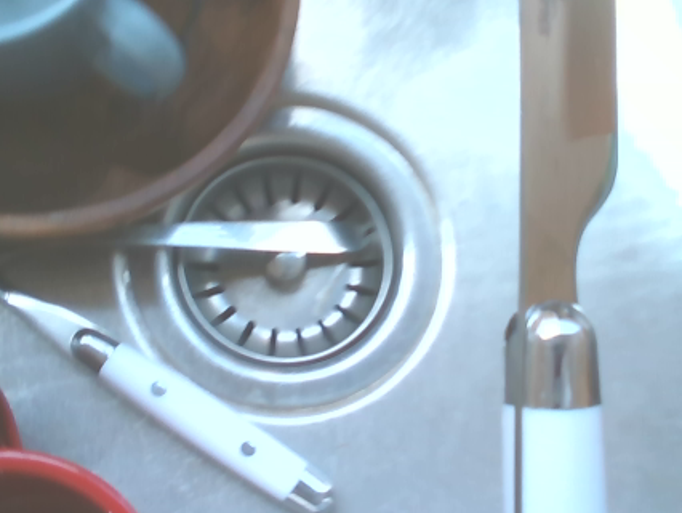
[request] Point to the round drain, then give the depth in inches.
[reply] (280, 263), 13.9 inches
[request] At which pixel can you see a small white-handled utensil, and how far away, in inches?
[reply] (199, 411), 12.5 inches
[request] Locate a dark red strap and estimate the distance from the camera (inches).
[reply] There isn't a dark red strap in this view.
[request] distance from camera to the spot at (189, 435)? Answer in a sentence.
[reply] Seen from the camera, the spot at (189, 435) lies at a depth of 12.5 inches.
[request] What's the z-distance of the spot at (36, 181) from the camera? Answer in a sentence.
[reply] The z-distance from the camera to the spot at (36, 181) is 12.7 inches.
